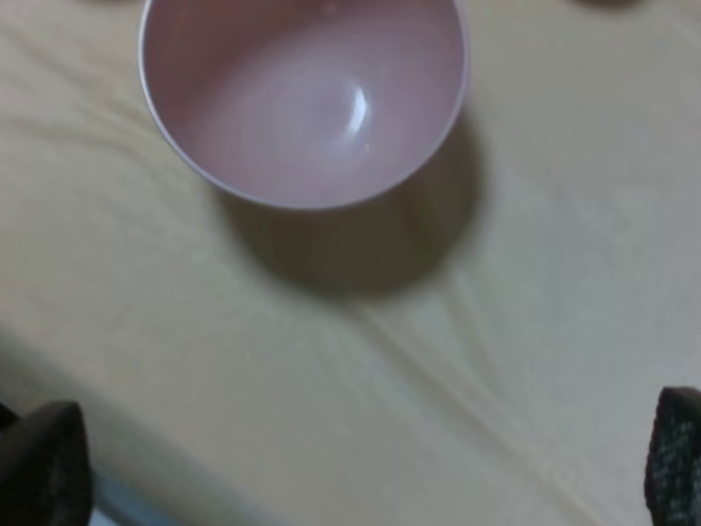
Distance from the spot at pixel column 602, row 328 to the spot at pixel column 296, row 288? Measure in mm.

Around 164 millimeters

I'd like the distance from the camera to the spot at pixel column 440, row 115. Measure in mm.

Around 351 millimeters

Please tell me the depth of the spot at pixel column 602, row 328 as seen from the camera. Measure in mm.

Around 394 millimeters

